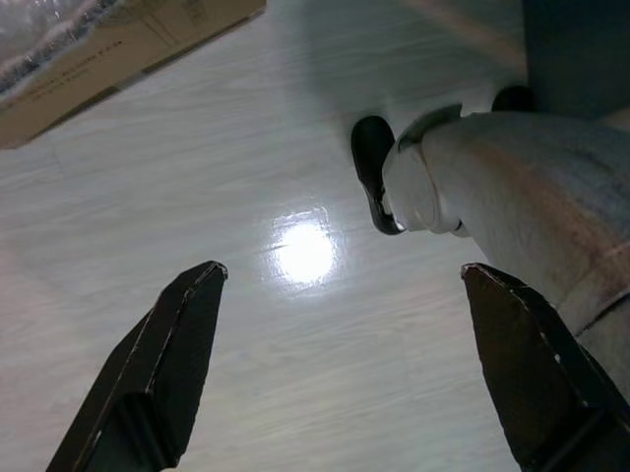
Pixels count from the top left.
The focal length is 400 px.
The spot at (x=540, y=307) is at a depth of 0.083 m.
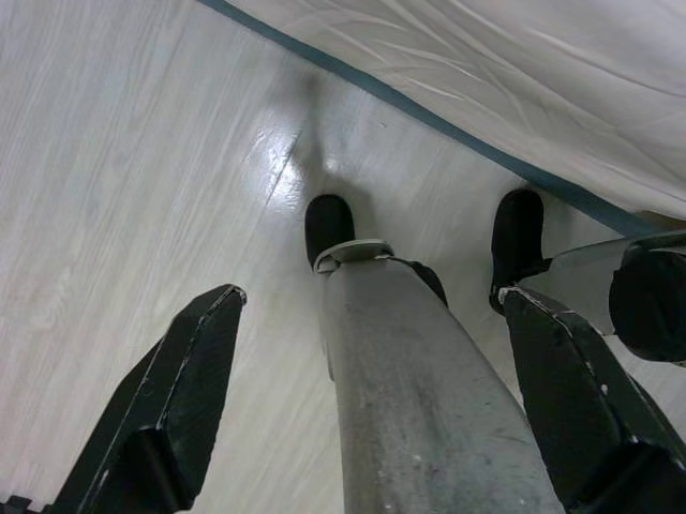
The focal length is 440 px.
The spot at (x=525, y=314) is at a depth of 0.102 m.
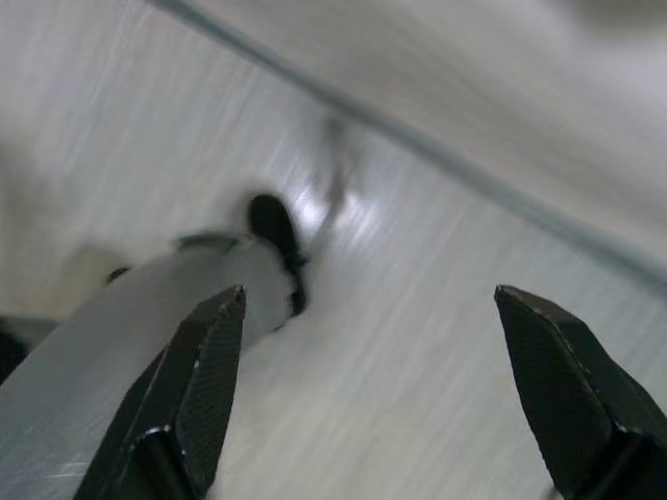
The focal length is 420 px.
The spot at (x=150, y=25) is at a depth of 0.589 m.
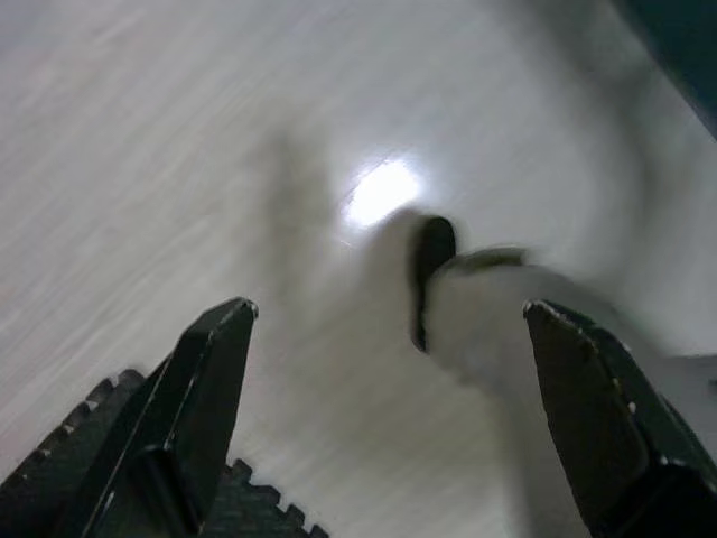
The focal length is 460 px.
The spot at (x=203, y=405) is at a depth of 0.079 m.
